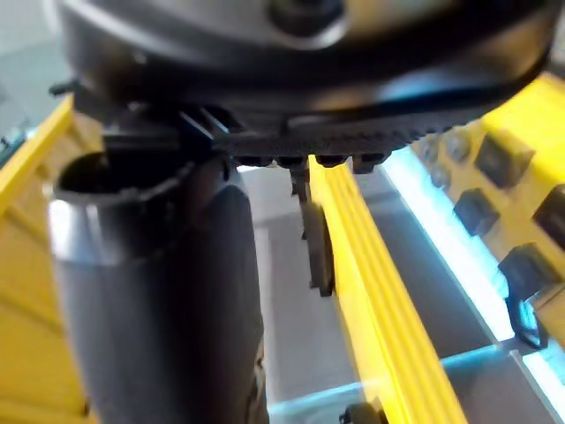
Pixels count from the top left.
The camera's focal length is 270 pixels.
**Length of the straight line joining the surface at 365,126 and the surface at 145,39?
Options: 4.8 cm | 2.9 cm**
4.8 cm

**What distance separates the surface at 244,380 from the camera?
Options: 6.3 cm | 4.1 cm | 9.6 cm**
6.3 cm

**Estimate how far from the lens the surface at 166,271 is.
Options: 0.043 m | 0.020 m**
0.043 m

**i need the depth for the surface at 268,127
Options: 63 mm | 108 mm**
63 mm

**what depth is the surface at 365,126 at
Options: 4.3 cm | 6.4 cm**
6.4 cm

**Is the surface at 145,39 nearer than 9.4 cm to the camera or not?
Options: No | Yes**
Yes

